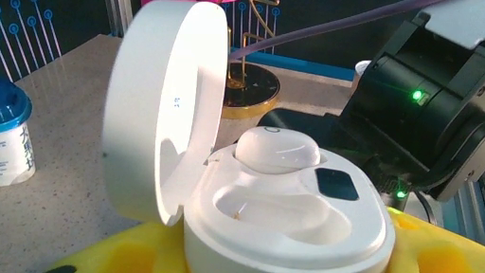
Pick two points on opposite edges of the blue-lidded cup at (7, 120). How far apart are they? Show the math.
True size ~ 12.6 cm
Edges: (7, 80), (7, 185)
Apparent size = 185 - 80 = 105 px
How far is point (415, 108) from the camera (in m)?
0.208
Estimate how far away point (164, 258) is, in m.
0.062
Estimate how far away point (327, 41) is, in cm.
75.8
